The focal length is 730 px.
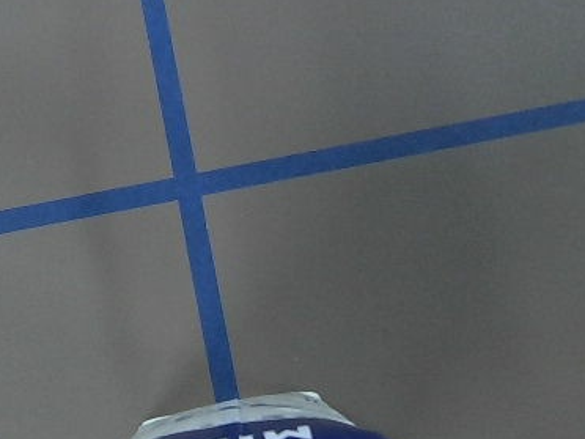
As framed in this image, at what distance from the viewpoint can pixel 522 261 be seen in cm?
31.3

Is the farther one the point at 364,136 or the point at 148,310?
the point at 364,136

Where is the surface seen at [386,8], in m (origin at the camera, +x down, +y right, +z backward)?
(-0.092, 0.040, -0.326)

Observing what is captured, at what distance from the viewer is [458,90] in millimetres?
323

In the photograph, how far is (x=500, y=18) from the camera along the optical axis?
330 mm

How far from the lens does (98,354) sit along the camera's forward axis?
11.44 inches

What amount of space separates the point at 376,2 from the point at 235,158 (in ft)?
0.305

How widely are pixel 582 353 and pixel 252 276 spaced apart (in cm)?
13.7

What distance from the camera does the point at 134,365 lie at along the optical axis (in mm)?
291

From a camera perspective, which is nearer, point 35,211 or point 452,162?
point 35,211

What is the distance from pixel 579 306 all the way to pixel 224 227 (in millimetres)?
149

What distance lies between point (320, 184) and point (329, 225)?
0.70 inches

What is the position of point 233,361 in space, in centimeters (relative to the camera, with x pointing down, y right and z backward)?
(5.8, -2.4, -29.5)

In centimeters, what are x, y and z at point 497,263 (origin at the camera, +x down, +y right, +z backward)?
(1.8, 8.4, -31.2)

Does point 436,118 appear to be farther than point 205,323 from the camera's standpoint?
Yes

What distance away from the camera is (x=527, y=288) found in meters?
0.311

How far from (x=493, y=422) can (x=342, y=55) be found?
164 mm

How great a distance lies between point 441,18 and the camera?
1.075ft

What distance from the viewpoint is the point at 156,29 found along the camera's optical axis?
0.315m

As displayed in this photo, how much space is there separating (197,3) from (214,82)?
37 mm

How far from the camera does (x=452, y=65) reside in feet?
1.065
